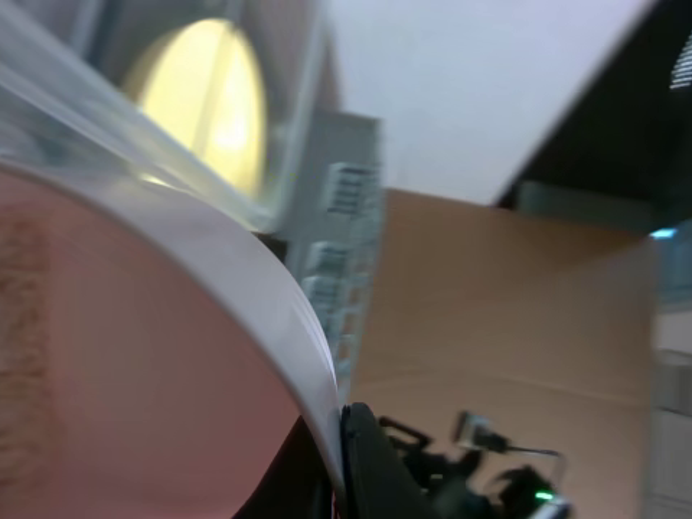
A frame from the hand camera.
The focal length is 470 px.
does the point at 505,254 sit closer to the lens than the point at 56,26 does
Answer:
no
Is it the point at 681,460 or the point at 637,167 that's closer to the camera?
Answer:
the point at 637,167
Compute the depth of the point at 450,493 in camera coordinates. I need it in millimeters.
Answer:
512 mm
